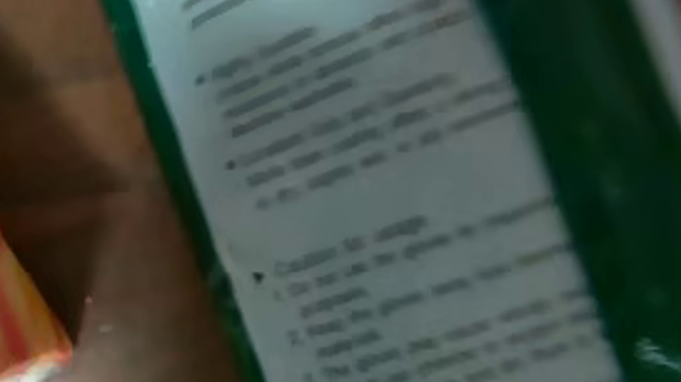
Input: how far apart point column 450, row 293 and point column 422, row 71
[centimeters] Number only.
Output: 3.4
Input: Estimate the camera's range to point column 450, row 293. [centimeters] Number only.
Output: 12.5
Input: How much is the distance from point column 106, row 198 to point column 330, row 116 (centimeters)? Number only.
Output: 4.3
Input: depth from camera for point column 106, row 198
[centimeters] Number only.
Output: 14.0
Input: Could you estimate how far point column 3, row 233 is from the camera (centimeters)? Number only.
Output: 13.9
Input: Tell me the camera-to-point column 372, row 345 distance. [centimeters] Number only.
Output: 12.6
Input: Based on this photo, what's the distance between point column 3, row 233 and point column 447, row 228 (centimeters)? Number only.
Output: 7.7
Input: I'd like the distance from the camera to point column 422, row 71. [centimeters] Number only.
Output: 12.7
